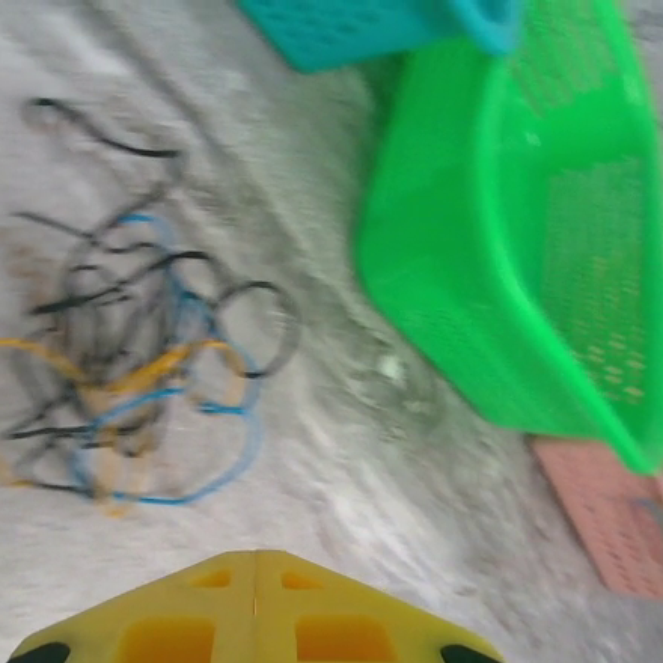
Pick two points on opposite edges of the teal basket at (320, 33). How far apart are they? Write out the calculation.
Physical size ≈ 12.1 cm
Opposite edges: (267, 36), (517, 36)
Size in the image = 517 - 267 = 250 px
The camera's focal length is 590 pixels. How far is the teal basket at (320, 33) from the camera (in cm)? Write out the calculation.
Depth = focal length × physical size / size in the image = 590 × 12.1 / 250 = 28.6 cm
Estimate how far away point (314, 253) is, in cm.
31.3
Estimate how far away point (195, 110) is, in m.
0.270
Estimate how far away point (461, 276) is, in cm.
26.8
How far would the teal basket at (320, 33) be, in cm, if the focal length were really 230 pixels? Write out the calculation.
Depth = focal length × physical size / size in the image = 230 × 12.1 / 250 = 11.1 cm
